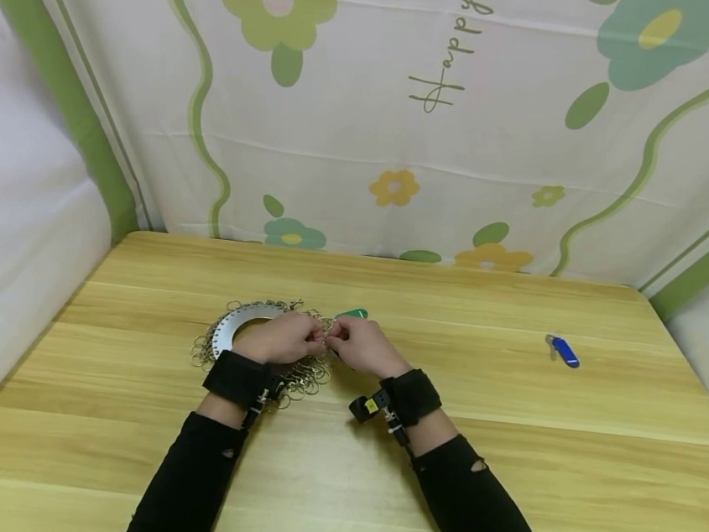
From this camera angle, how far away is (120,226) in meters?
0.697

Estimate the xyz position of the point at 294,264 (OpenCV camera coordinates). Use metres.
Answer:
(-0.112, -0.003, 0.721)

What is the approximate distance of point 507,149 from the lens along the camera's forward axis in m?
0.550

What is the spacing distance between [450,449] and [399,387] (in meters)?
0.090

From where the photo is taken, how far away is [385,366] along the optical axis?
461 mm

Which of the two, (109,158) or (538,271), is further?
(538,271)

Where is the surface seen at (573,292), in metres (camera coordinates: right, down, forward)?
(0.401, 0.054, 0.730)

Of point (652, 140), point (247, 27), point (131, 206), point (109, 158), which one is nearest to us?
point (247, 27)

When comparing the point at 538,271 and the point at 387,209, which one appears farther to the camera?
the point at 538,271

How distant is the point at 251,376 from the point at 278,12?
44.7cm

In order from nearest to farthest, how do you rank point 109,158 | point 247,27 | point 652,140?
point 247,27
point 652,140
point 109,158

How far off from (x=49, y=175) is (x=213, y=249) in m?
0.290

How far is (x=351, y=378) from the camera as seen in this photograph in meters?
0.565

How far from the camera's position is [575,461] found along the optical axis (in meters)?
0.509

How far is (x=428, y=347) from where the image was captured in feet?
2.063

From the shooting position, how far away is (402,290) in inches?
27.64

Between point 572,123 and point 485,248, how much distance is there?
0.893ft

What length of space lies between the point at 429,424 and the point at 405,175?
1.272ft

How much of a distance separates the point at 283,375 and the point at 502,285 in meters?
0.435

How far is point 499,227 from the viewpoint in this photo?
0.677 metres

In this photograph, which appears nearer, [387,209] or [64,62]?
[64,62]

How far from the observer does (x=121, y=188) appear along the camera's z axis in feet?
2.159

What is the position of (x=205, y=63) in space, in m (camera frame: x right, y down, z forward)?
(-0.190, -0.287, 0.484)
